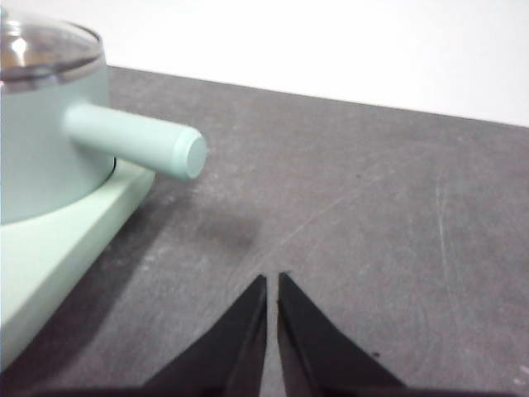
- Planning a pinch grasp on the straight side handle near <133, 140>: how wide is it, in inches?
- Maybe 1.1 inches.
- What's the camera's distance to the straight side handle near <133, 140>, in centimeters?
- The straight side handle near <133, 140> sits about 21.7 centimeters away.
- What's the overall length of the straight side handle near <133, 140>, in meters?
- It's about 0.087 meters long.
